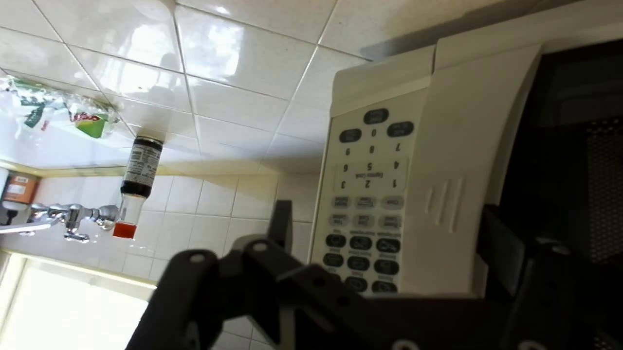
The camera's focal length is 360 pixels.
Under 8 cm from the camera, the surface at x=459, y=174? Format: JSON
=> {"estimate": false}
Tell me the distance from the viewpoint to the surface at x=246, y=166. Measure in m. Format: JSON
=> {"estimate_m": 0.682}
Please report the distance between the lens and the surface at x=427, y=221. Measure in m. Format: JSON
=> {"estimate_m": 0.178}
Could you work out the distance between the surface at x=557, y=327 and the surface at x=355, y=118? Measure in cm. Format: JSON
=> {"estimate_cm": 18.6}
